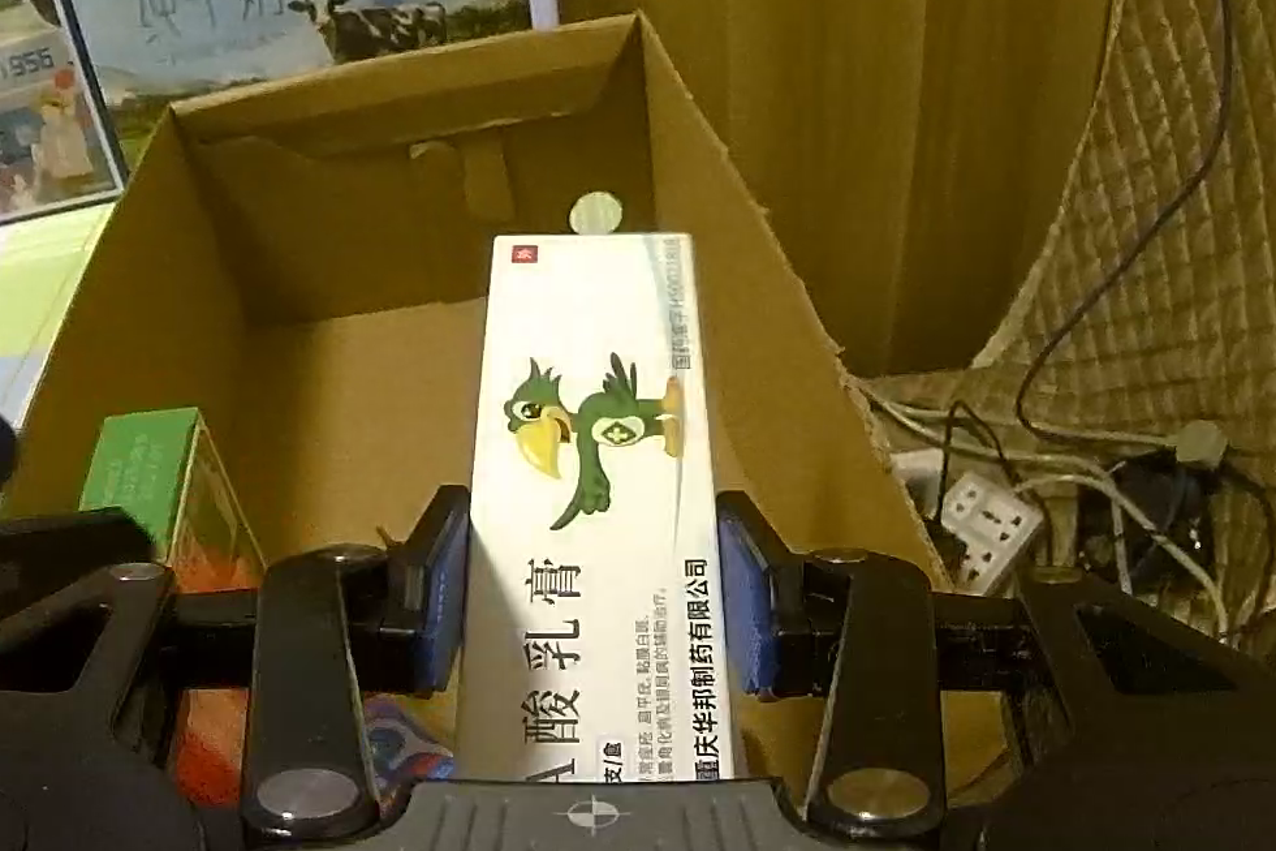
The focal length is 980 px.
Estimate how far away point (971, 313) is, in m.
0.963
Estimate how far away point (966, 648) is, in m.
0.084
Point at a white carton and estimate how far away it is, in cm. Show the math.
Location: (596, 597)
Edges: (471, 508), (712, 508)
Apparent size = 712 - 471 = 241 px
Actual size ≈ 3.4 cm
Depth = focal length · actual size / apparent size = 980 · 3.4 / 241 = 13.8 cm
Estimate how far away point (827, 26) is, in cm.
74.8
